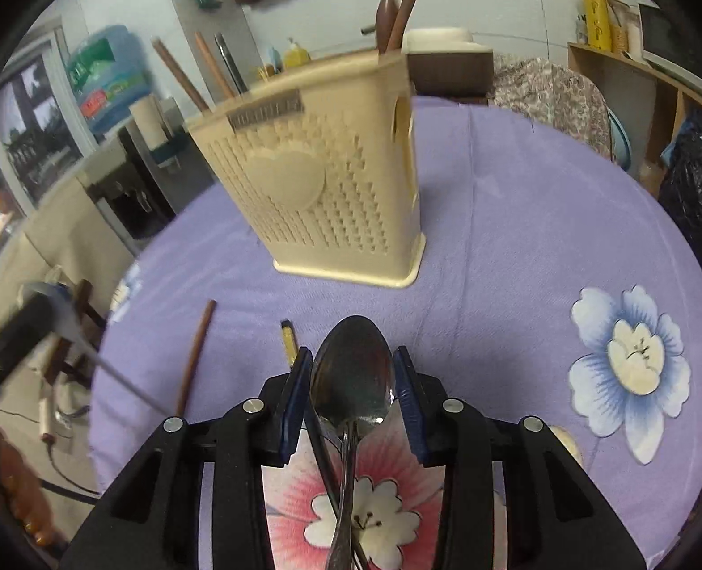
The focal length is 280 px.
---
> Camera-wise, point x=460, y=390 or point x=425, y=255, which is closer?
point x=460, y=390
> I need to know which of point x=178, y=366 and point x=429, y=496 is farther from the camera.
point x=178, y=366
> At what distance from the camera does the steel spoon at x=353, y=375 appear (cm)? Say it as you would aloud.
twelve centimetres
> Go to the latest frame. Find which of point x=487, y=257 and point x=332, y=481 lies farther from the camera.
point x=487, y=257
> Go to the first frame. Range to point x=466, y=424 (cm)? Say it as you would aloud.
seven centimetres
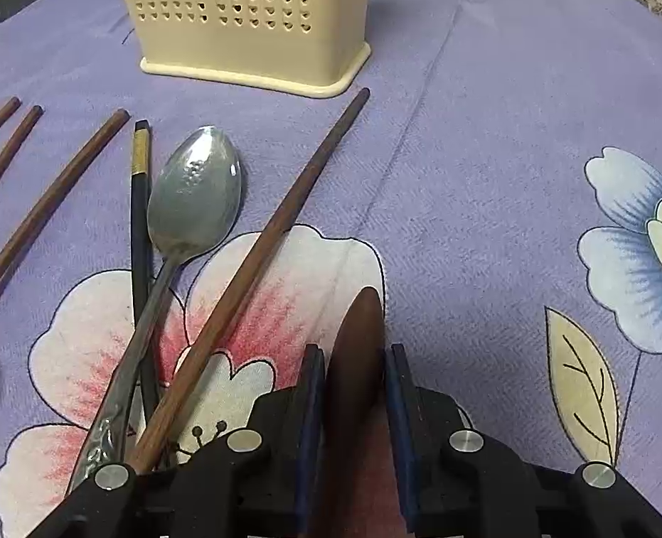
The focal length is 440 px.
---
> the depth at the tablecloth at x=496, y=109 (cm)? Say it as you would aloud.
twenty centimetres
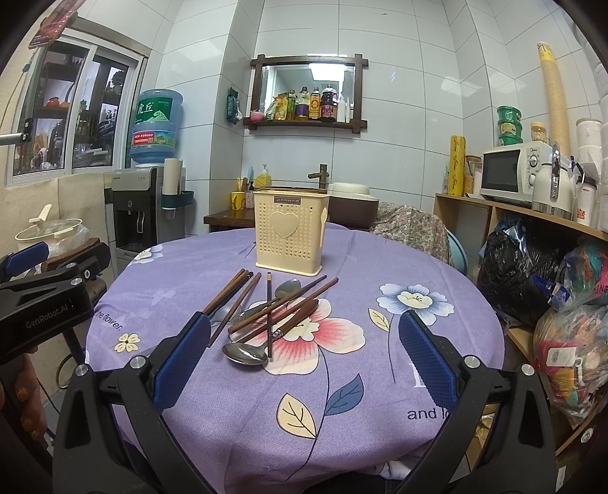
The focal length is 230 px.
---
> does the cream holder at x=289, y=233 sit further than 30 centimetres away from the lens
yes
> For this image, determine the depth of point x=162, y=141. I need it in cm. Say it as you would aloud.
ninety centimetres
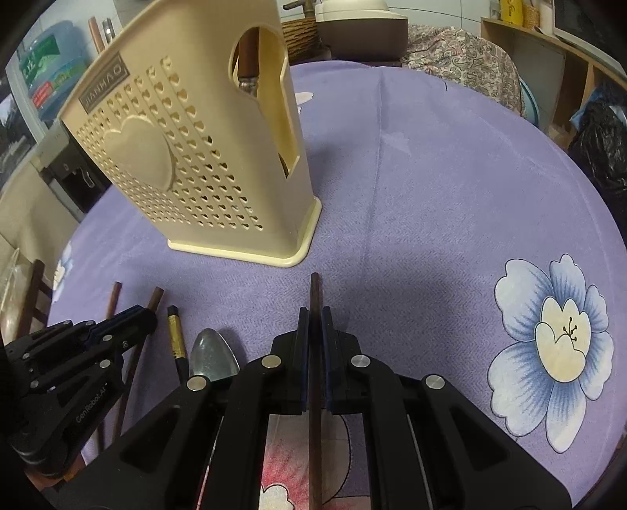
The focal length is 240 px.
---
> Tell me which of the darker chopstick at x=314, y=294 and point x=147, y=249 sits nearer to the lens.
the darker chopstick at x=314, y=294
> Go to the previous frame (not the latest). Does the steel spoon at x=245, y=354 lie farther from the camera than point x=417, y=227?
no
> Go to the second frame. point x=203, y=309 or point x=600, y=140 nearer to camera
point x=203, y=309
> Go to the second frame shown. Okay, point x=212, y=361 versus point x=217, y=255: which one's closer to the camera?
point x=212, y=361
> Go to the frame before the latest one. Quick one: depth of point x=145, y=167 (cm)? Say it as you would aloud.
eighty-five centimetres
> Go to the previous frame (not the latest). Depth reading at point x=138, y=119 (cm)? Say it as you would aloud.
eighty-one centimetres
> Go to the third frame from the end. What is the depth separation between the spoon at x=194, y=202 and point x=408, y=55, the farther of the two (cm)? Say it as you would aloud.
seven centimetres
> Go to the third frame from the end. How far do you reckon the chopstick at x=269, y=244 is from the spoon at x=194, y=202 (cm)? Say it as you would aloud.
three centimetres
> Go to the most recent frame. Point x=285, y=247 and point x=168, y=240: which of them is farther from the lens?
point x=168, y=240
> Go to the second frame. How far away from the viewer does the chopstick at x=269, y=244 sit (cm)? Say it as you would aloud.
sixteen centimetres
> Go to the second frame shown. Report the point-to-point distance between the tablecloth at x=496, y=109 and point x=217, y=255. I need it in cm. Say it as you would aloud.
fifteen centimetres
